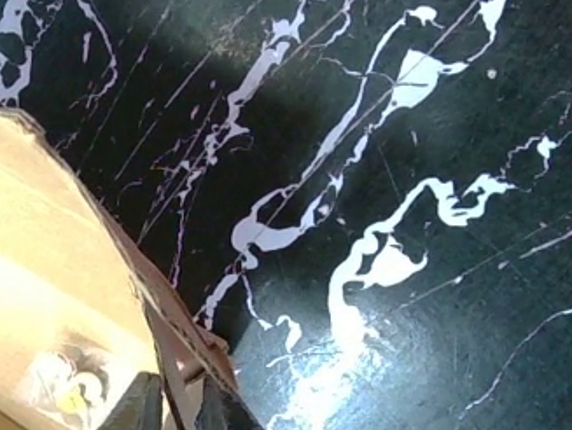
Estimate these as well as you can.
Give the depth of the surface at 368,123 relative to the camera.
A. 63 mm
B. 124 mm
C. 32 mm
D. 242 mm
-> D.
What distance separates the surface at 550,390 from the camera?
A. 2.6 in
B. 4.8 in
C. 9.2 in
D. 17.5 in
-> C.
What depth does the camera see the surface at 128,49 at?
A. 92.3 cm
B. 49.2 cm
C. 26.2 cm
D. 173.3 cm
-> C.
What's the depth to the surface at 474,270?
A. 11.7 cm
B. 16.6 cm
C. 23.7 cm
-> C.
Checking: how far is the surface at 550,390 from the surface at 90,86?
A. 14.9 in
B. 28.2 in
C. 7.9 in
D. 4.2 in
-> C.
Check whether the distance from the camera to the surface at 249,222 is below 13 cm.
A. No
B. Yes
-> A.
